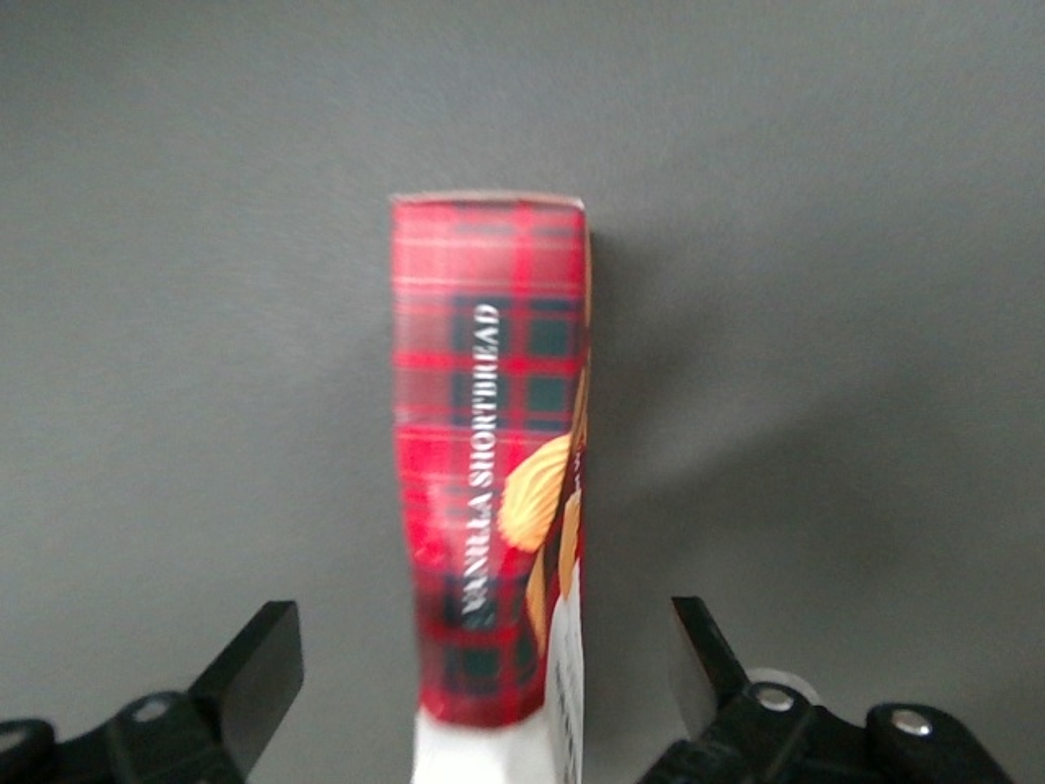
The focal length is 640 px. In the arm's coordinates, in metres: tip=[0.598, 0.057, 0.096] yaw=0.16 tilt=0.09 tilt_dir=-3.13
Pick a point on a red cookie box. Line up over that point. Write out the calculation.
Red cookie box: at (490, 458)
Spot straight below the gripper: (480, 603)
Gap right in the picture ≈ 0.008 m
Gap up in the picture ≈ 0.046 m
Picture right, in the arm's axes = (cos(yaw), sin(yaw)) = (cos(0.16), sin(0.16)) = (0.987, 0.159)
Picture up, in the arm's axes = (-sin(yaw), cos(yaw)) = (-0.159, 0.987)
Move = gap right · picture right + gap up · picture up = 0.008 · (0.987, 0.159) + 0.046 · (-0.159, 0.987) = (0.001, 0.047) m
Target = tip + move = (0.598, 0.057) + (0.001, 0.047) = (0.599, 0.104) m
Distance to move = √(0.001² + 0.047²) = 0.047 m
Lined up already (within 0.02 m)? 0.047 ≥ 0.02, so no
